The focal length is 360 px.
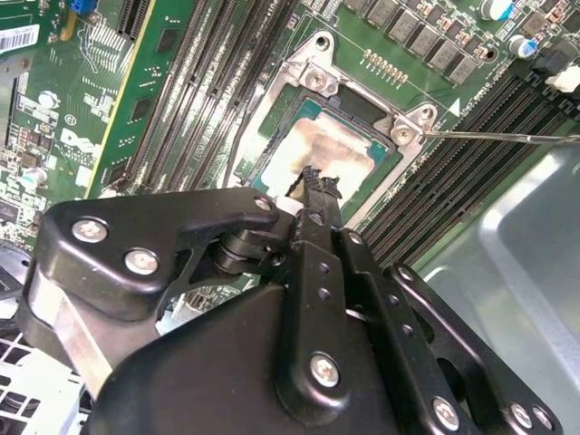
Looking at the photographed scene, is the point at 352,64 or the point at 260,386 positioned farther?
the point at 352,64

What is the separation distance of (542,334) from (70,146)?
0.733 ft

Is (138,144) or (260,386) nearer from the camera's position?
(260,386)

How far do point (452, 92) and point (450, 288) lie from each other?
9.9 cm

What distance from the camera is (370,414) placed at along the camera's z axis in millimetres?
66

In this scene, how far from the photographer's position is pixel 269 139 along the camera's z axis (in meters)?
0.167

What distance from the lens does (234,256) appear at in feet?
0.352

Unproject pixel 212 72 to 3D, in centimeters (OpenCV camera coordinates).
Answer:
(-3.2, -6.1, 15.1)

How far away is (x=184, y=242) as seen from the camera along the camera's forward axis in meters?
0.087

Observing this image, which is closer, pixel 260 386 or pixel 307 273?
pixel 260 386

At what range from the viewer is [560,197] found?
0.161 meters

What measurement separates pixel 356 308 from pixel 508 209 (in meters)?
0.127

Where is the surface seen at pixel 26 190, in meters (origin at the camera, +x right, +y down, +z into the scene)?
(-0.139, -0.013, 0.189)

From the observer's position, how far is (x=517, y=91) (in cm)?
15.3

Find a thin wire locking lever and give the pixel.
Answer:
(507,138)

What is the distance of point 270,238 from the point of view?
0.108 metres

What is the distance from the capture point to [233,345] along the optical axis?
0.065 metres

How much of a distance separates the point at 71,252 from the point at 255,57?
0.114 m
